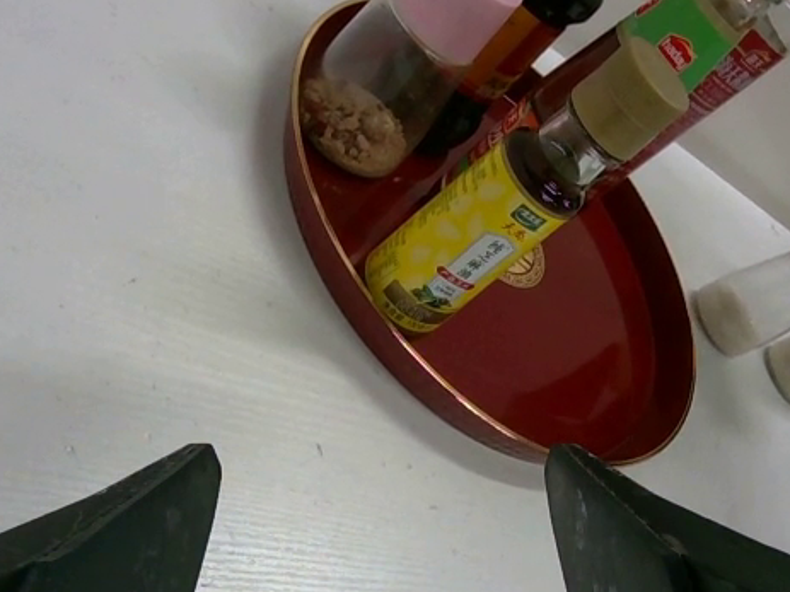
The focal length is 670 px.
What direction, left or right, puts the gripper in line with the tan cap seen at 635,94?
Answer:
right
Along the gripper's pointing direction, would the pink-capped jar seen at 391,69 lie beyond a 9 cm advance? (Y/N)
Answer:
Y
what is distance of the tan cap seen at 635,94 to the camera
In cm, please. No need to be exact. Digits only.
Answer:
20
